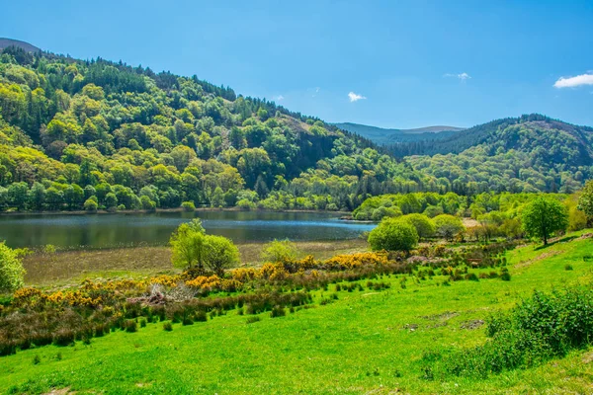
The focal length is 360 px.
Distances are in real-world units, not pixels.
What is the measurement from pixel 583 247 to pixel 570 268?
27.7 feet

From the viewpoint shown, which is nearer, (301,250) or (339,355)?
(339,355)

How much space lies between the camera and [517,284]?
23.7 meters

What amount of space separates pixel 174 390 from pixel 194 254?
104 ft

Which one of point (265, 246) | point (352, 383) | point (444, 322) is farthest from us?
point (265, 246)

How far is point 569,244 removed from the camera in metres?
35.2

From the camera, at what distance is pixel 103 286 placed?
36.6 metres

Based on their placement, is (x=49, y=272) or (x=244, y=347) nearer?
(x=244, y=347)

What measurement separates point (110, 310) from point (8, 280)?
40.9 feet

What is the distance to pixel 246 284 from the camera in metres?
35.6

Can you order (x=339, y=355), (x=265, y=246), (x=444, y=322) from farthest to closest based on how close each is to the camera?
(x=265, y=246) → (x=444, y=322) → (x=339, y=355)

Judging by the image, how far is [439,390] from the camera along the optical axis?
9820 mm

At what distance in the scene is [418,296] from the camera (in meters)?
24.5

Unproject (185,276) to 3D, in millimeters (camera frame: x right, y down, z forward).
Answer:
(-12405, 8766, 39625)

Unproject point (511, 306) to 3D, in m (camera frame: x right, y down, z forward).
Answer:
(10.53, 5.35, 17.39)

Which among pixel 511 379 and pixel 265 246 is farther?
pixel 265 246

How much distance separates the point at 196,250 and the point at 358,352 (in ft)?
105

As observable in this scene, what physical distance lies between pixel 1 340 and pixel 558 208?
57.5 meters

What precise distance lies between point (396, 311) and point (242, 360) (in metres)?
10.2

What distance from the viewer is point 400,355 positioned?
14.1 metres

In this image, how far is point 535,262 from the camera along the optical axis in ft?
108

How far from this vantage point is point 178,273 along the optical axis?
48.9 meters

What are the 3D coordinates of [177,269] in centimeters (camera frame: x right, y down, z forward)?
(-1729, 1040, 5156)
